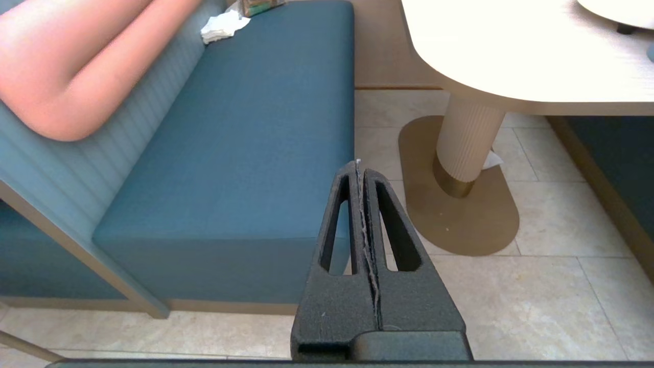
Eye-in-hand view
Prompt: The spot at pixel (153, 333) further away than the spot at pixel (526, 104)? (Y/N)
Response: Y

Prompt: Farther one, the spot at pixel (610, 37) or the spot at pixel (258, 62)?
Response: the spot at pixel (258, 62)

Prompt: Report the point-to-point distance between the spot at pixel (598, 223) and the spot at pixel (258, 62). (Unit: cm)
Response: approx. 128.1 cm

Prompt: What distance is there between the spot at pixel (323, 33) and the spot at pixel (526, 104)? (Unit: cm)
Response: approx. 89.1 cm

